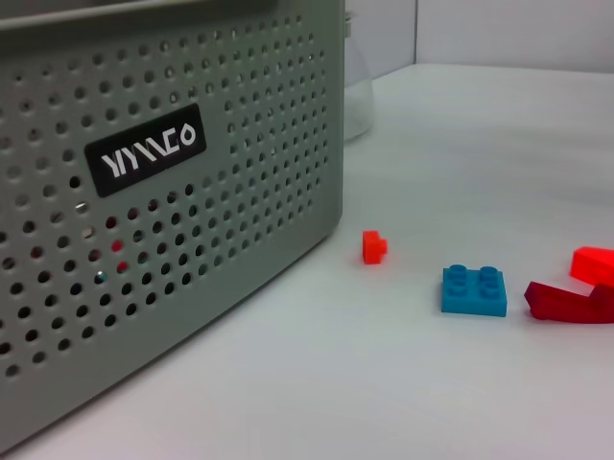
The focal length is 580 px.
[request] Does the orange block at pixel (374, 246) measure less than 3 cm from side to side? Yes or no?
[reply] yes
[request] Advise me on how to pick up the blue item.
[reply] Grip it gently by two opposite flat sides, keeping clear of the studs on top.
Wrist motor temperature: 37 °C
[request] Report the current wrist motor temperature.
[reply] 37 °C
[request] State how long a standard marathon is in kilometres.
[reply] About 42.2 kilometres
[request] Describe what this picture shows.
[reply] A grey perforated basket stands on a white surface beside a blue toy brick and a few red and orange pieces.
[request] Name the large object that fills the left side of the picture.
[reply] A grey plastic basket with holes
